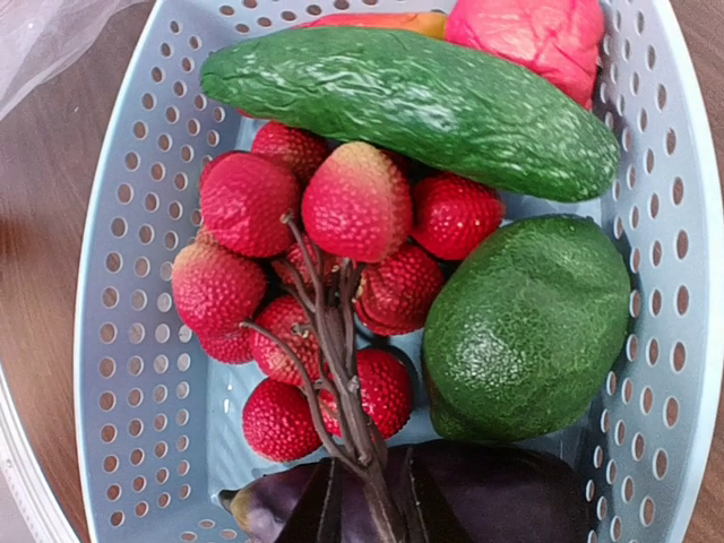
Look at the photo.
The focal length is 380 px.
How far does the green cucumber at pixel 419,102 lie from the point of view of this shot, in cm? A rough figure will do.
10 cm.

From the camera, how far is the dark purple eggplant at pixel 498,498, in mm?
94 mm.

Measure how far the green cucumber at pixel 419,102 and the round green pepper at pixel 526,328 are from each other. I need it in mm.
69 mm.

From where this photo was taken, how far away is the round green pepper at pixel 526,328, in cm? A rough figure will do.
10 cm.

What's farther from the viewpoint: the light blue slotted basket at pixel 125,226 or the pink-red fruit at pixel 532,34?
The light blue slotted basket.

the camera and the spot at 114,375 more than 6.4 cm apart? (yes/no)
Yes.

